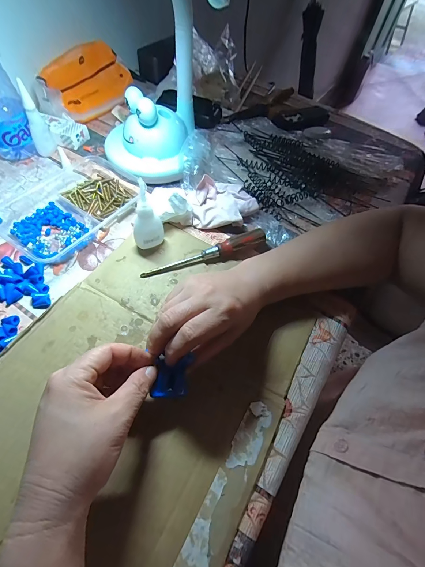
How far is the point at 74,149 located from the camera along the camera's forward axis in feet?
1.510

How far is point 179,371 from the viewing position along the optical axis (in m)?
0.253

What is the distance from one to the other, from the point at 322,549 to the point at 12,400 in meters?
0.260

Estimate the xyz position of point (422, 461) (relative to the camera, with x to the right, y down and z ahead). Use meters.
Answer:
(0.141, 0.119, 0.193)

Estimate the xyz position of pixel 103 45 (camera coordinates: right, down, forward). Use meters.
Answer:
(-0.190, -0.415, 0.503)

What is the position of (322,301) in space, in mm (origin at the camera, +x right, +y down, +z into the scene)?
(130, 21, 341)

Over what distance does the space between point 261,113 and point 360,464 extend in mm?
558

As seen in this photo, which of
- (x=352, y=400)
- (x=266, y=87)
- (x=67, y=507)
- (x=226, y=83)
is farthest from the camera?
(x=266, y=87)

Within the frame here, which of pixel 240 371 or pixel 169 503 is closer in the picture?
pixel 169 503

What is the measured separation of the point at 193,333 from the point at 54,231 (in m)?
0.252

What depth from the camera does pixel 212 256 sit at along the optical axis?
1.136 feet

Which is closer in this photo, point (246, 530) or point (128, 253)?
point (246, 530)

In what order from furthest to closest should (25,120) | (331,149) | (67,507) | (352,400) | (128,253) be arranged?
(331,149)
(25,120)
(128,253)
(352,400)
(67,507)

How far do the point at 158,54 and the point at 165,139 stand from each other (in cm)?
29.0

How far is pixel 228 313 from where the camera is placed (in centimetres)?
23.7

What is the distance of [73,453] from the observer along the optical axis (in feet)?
0.556

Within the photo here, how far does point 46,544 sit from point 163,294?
8.48 inches

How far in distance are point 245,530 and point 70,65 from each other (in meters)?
0.662

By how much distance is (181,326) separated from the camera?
0.753 feet

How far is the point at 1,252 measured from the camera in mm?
338

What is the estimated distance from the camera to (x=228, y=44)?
23.62 inches

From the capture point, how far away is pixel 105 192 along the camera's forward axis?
398mm
